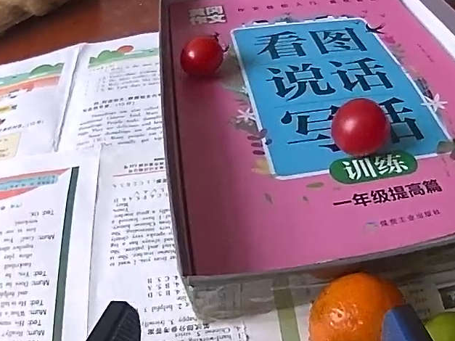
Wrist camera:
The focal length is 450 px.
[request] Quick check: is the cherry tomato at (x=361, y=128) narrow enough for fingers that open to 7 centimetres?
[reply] yes
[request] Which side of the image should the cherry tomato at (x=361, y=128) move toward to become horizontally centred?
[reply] left
